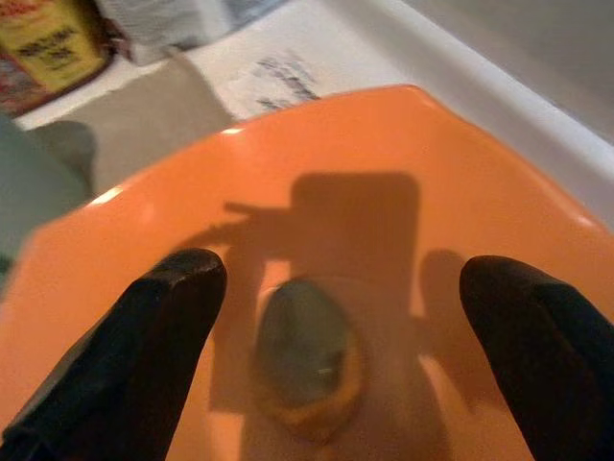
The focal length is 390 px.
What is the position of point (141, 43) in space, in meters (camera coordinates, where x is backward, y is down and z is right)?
(-0.259, -0.124, -0.112)

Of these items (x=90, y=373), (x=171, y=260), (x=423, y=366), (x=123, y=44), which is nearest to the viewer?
(x=90, y=373)

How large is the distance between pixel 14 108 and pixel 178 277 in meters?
0.280

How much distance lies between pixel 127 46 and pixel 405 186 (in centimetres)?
22.3

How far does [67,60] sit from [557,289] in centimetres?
31.7

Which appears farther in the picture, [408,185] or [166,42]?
[166,42]

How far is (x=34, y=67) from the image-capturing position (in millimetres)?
262

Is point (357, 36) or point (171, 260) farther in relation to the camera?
point (357, 36)

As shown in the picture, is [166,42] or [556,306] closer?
[556,306]

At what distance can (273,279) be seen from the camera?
15.4cm

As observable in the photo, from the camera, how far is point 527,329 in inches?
2.86

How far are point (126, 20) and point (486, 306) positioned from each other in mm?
268

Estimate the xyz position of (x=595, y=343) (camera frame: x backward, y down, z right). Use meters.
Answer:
(-0.063, 0.018, 0.046)

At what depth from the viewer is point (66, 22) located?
255mm

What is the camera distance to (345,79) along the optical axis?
0.268 metres

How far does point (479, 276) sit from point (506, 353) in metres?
0.019

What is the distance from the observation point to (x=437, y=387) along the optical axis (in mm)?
124

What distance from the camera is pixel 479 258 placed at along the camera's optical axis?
9.6cm

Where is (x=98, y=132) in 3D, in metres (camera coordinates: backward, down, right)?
(-0.280, -0.070, -0.152)

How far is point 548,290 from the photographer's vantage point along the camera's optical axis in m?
0.071

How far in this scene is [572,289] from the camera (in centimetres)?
7.2

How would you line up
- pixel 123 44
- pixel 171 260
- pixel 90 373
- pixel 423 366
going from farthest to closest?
pixel 123 44 → pixel 423 366 → pixel 171 260 → pixel 90 373
